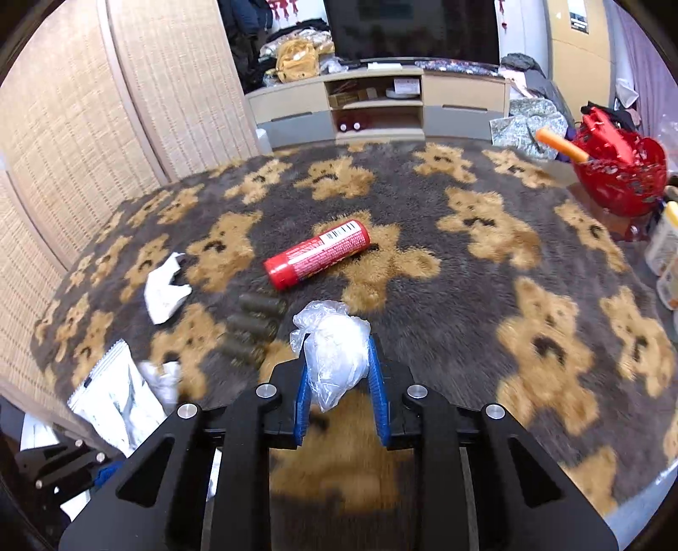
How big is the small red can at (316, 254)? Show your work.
True size ≈ 9.2 cm
Edge pixels: (269, 277), (366, 230)
Size in the image = sqrt((366 - 269)^2 + (277 - 230)^2) = 108 px
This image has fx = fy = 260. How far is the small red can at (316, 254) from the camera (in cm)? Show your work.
Depth = focal length * true size / size in the image = 260 * 9.2 / 108 = 22.1 cm
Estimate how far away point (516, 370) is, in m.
0.140
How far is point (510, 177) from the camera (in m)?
0.293
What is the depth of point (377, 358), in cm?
9.9
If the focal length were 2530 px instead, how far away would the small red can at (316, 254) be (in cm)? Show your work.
Depth = focal length * true size / size in the image = 2530 * 9.2 / 108 = 215.5 cm
